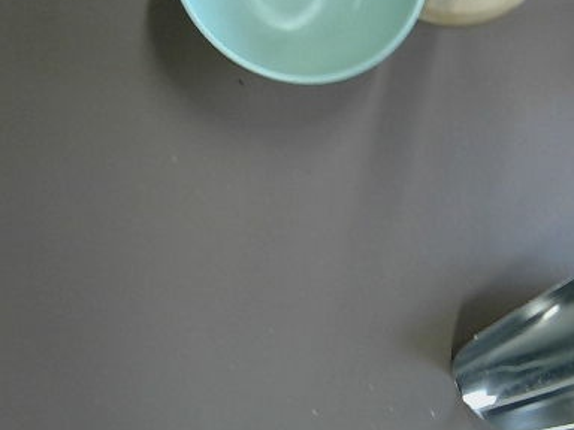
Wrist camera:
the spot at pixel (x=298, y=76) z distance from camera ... 34.7 cm
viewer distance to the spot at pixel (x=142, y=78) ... 38.8 cm
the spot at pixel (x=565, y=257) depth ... 43.8 cm
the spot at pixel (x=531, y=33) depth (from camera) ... 42.9 cm
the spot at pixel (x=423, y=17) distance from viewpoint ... 41.2 cm
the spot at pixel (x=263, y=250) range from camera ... 40.3 cm
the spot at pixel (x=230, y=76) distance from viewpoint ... 39.6 cm
